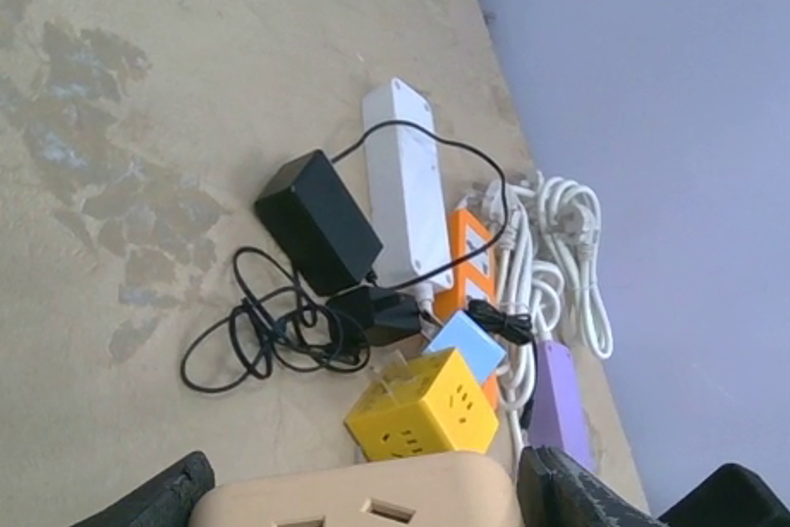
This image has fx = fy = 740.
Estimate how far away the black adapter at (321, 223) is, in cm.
44.0
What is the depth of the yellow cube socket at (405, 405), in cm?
44.2
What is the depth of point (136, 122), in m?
0.368
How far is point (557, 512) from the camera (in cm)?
12.1
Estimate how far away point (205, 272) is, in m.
0.378
